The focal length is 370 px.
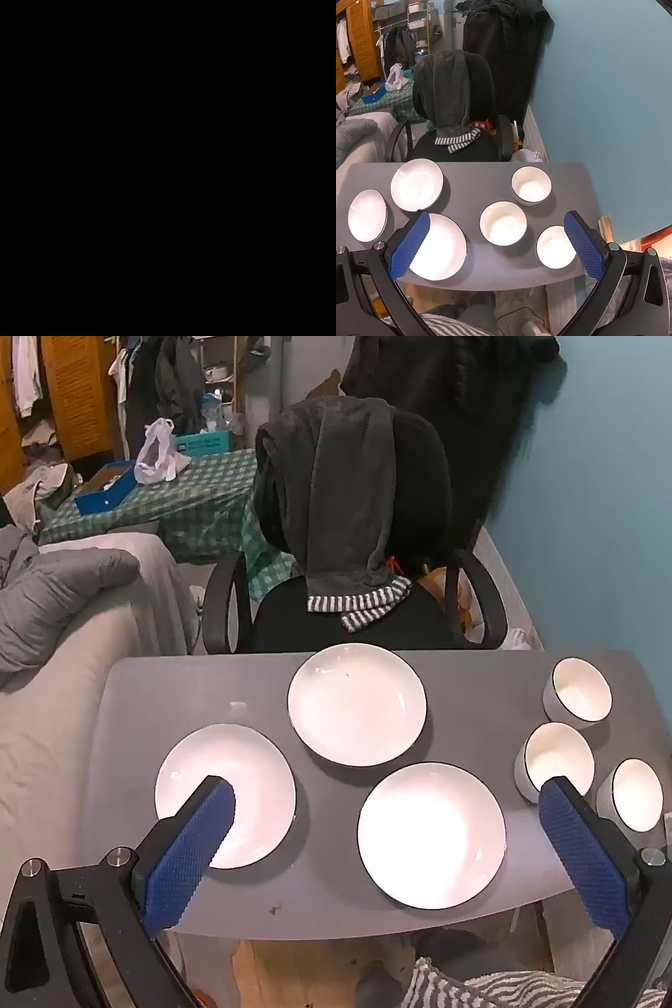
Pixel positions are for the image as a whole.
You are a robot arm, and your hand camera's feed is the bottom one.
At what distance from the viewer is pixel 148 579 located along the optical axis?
1005 mm

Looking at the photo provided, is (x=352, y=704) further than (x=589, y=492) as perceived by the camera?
No

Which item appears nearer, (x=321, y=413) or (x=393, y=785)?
(x=393, y=785)

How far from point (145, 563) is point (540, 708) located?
1.109 meters

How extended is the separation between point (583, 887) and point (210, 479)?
5.554ft

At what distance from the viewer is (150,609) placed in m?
1.010

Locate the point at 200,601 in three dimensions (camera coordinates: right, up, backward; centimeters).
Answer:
(-55.6, 28.3, -139.7)

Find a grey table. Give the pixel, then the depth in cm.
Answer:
[161, 699], 47.1 cm

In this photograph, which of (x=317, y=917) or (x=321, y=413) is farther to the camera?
(x=321, y=413)

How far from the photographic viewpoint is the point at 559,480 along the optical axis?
70.2cm

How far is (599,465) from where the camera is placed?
1.802ft

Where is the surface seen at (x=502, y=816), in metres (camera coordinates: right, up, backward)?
(0.187, -0.168, -0.369)

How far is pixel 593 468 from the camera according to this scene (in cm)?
56.9

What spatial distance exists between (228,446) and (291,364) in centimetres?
98.8

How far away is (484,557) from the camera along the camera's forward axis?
1176 millimetres

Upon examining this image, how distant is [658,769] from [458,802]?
1.285ft

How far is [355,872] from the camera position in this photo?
1.209 feet

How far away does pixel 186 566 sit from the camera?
5.126ft
